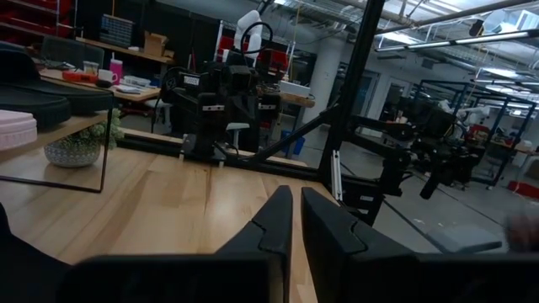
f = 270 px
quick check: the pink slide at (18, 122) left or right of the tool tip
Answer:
left
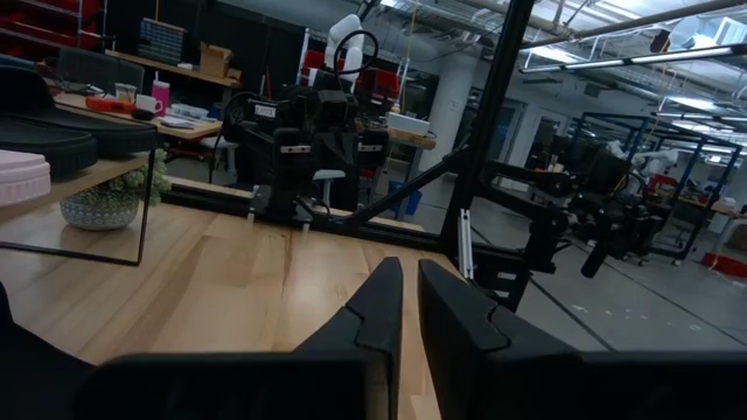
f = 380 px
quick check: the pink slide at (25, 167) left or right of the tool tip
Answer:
left
